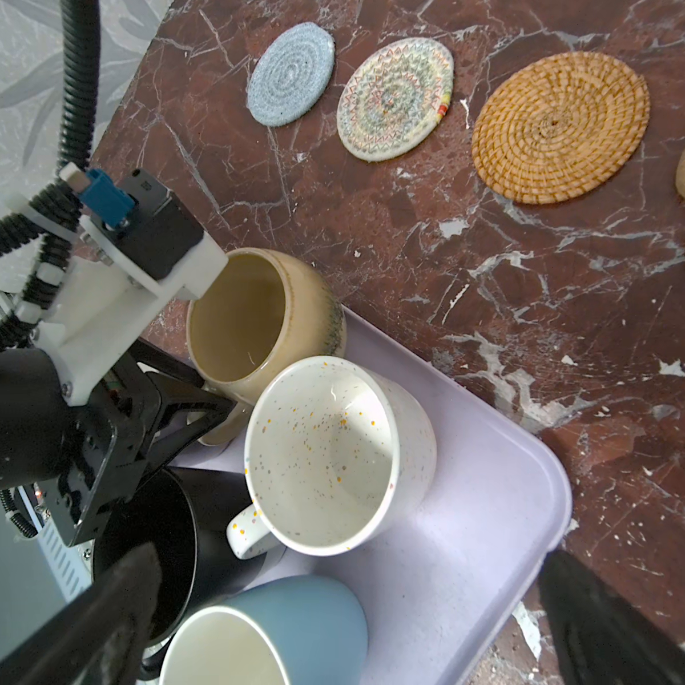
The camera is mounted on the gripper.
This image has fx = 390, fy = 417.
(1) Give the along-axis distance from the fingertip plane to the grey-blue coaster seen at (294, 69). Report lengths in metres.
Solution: About 0.410 metres
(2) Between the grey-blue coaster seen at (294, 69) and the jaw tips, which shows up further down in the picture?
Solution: The jaw tips
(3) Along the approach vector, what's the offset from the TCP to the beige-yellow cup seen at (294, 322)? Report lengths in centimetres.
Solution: About 14.8 centimetres
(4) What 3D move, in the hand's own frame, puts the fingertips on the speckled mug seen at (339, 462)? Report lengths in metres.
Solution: Right by 0.001 metres; down by 0.109 metres; forward by 0.152 metres
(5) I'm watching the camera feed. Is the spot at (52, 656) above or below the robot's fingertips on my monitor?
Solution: Below
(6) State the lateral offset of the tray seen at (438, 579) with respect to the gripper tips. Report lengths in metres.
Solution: Right by 0.062 metres
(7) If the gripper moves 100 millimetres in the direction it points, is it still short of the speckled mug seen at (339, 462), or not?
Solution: Yes
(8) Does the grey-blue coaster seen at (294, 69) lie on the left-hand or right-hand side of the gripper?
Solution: Left
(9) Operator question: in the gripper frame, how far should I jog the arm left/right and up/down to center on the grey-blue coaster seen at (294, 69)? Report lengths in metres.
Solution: Left by 0.043 metres; up by 0.145 metres
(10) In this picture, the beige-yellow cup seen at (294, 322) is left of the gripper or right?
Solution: Left
